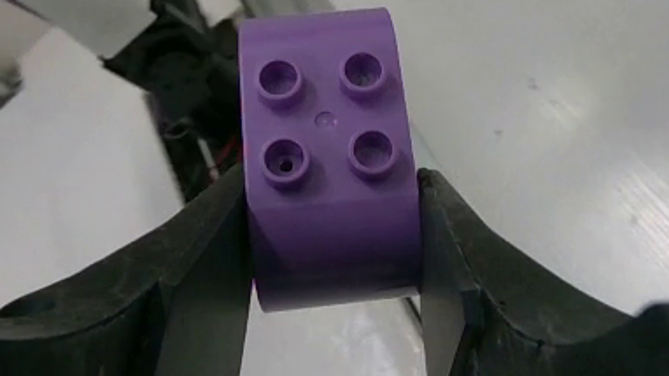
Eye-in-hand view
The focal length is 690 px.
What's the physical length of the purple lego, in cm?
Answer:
Approx. 5.8 centimeters
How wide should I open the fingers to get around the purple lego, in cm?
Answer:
Approx. 3.1 centimeters
